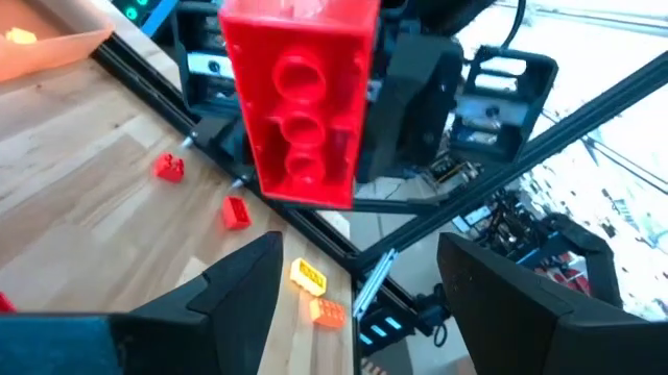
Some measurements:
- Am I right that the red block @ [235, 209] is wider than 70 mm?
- no
